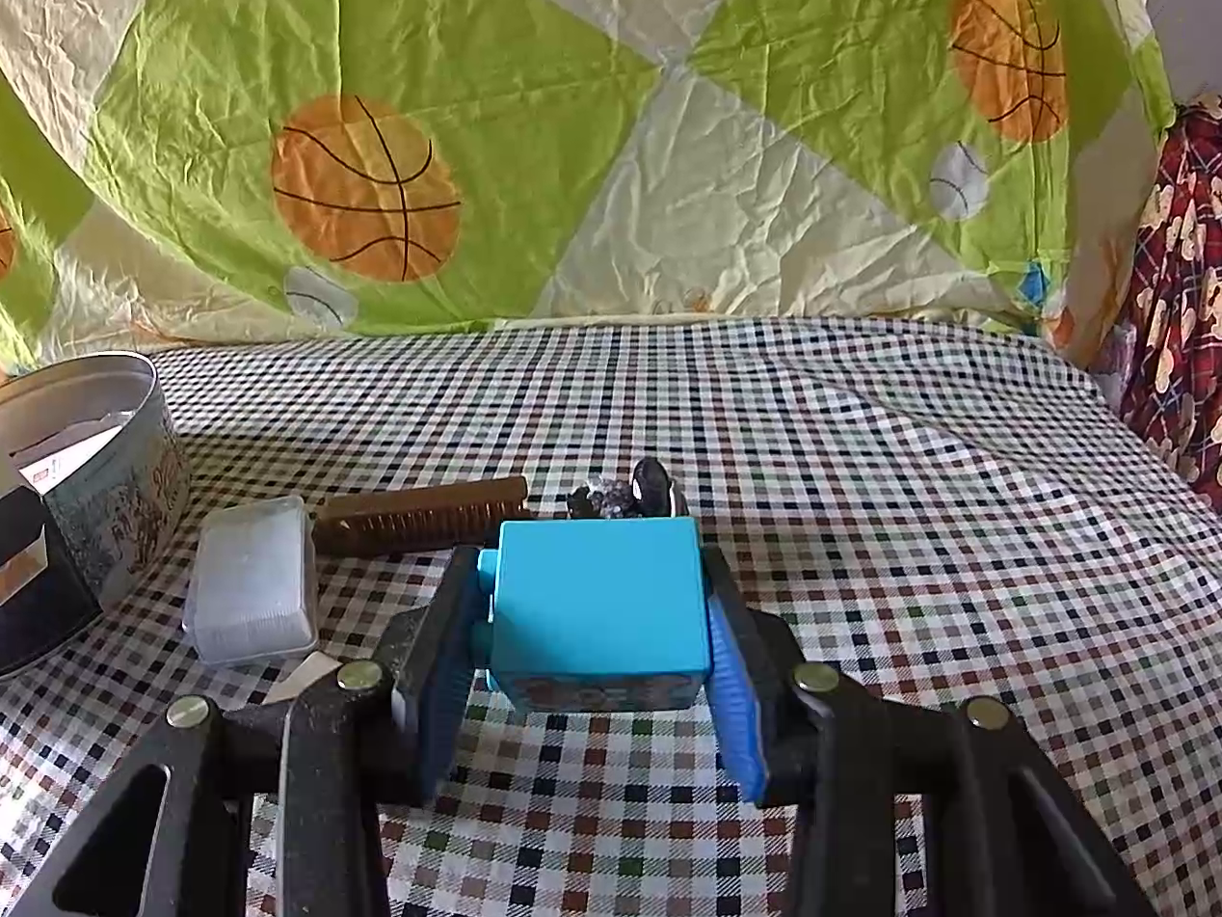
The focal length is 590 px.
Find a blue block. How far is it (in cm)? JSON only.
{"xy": [595, 605], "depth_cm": 9.9}
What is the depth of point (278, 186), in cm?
40.7
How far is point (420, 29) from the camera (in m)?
0.355
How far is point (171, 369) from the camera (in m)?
0.459
